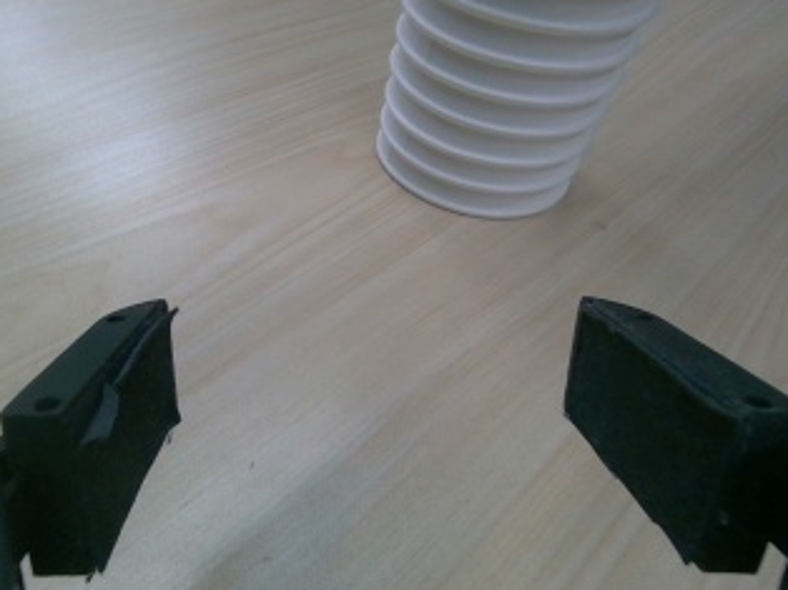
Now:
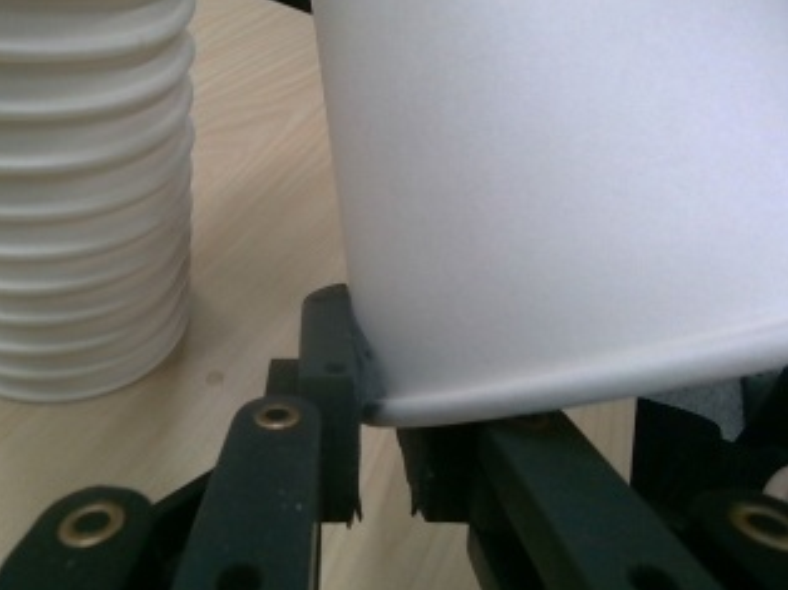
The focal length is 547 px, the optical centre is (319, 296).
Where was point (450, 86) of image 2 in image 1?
out of view
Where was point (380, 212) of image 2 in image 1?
out of view
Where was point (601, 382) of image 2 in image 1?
out of view
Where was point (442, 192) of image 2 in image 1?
out of view
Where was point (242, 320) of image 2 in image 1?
[615, 189]
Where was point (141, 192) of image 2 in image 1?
[630, 27]
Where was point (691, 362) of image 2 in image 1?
out of view
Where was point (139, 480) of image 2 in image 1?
[548, 280]
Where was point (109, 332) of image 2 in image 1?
[545, 158]
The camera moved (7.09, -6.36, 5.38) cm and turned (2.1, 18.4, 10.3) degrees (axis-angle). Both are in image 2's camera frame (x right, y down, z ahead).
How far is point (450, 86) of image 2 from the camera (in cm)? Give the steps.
In image 1: out of view, so can't triangulate
Estimated depth ≈ 7.4 cm
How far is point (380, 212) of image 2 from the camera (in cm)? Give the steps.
In image 1: out of view, so can't triangulate
Estimated depth ≈ 8.5 cm
